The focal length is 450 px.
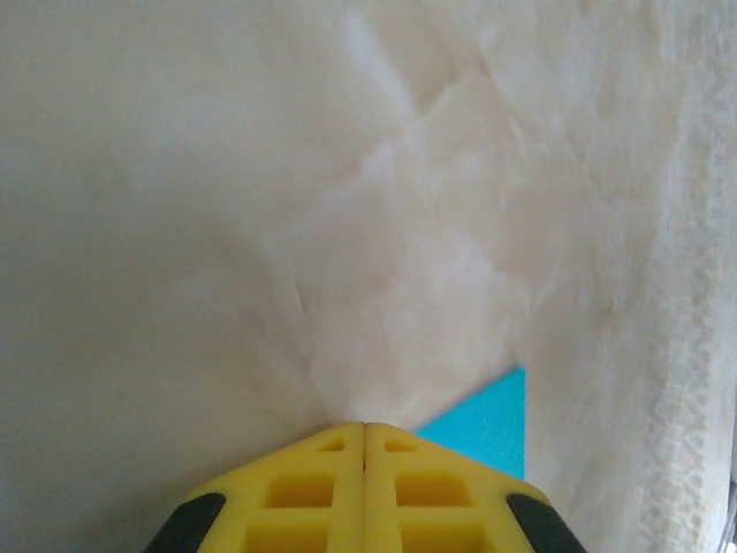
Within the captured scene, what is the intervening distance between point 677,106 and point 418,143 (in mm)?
220

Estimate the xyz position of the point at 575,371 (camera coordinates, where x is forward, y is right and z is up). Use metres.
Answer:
(0.176, 0.084, -0.035)

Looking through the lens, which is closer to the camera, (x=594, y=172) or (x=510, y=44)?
(x=510, y=44)

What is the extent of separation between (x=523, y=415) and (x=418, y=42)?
117 millimetres

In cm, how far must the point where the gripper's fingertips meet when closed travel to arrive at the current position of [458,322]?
4.3

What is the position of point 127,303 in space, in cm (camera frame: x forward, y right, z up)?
(6.4, -3.3, -0.3)

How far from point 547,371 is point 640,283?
0.338ft

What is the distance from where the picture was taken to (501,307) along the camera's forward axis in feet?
0.438

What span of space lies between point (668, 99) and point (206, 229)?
0.840 ft

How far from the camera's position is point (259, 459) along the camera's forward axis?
7.5 cm

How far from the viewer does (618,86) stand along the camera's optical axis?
0.182 m

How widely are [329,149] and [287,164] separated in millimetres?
10

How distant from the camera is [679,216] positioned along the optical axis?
264 mm

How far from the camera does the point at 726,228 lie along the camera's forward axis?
36.7cm

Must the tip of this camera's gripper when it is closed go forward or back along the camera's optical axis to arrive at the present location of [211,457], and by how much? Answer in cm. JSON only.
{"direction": "back", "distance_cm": 1.9}

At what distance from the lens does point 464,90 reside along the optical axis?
112 millimetres

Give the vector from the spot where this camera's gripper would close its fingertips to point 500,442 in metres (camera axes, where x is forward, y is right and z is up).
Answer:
(0.046, 0.042, -0.016)

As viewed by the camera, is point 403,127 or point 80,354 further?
point 403,127

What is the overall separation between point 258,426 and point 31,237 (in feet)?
0.151

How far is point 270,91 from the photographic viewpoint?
0.250 ft

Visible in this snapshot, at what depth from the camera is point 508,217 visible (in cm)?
13.2

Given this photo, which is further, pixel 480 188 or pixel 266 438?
pixel 480 188

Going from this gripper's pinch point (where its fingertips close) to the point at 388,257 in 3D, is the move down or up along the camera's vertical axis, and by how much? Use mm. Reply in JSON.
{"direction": "up", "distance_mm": 39}

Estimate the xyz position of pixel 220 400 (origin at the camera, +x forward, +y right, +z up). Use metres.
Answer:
(0.075, -0.023, -0.020)

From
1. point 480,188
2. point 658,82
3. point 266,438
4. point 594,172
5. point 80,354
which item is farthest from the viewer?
point 658,82

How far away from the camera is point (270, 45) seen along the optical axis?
7.5 cm

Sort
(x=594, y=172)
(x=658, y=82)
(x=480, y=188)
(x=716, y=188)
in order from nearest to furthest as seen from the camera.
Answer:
(x=480, y=188)
(x=594, y=172)
(x=658, y=82)
(x=716, y=188)
